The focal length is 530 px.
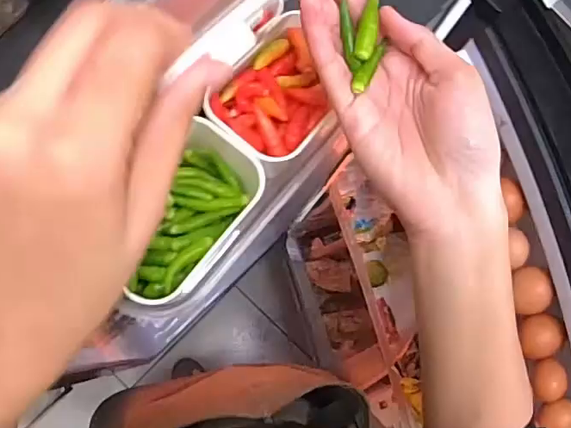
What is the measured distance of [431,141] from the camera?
256 millimetres

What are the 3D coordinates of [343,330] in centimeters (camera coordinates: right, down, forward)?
(11.2, 21.9, 97.9)

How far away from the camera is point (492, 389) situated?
305mm

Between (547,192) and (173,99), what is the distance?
1.211 feet

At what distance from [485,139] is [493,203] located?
0.107ft

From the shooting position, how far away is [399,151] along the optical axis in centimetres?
26.1

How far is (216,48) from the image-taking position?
6.89 inches

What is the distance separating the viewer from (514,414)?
1.041 feet

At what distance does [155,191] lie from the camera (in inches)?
6.48

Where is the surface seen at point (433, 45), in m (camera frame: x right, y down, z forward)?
(0.078, -0.085, 0.254)

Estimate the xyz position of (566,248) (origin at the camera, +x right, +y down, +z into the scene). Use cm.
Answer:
(24.5, 2.7, 41.1)

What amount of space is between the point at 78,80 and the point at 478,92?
19.6cm

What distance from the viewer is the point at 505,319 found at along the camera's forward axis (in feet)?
0.95

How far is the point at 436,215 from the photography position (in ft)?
0.85

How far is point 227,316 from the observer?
1.44 meters
